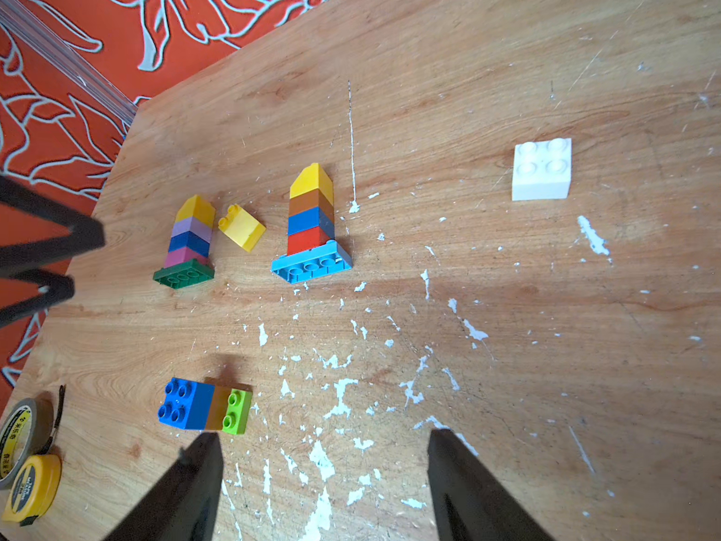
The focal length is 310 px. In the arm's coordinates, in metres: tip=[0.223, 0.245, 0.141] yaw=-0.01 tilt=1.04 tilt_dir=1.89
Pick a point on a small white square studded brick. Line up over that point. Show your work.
Small white square studded brick: at (541, 170)
Where the gripper would land: (425, 447)
Error right in the picture ≈ 0.103 m
Error up in the picture ≈ 0.153 m
Picture right, in the arm's axes = (cos(yaw), sin(yaw)) = (cos(-0.01), sin(-0.01)) = (1.000, -0.010)
Picture up, in the arm's axes = (-sin(yaw), cos(yaw)) = (0.010, 1.000)
Move = error right × picture right + error up × picture up = 0.103 × (1.000, -0.010) + 0.153 × (0.010, 1.000) = (0.105, 0.152) m
Target = tip + move = (0.223, 0.245) + (0.105, 0.152) = (0.328, 0.397) m
Distance to move = √(0.105² + 0.152²) = 0.185 m
Lined up to begin with (within 0.02 m)? 0.185 ≥ 0.02, so no
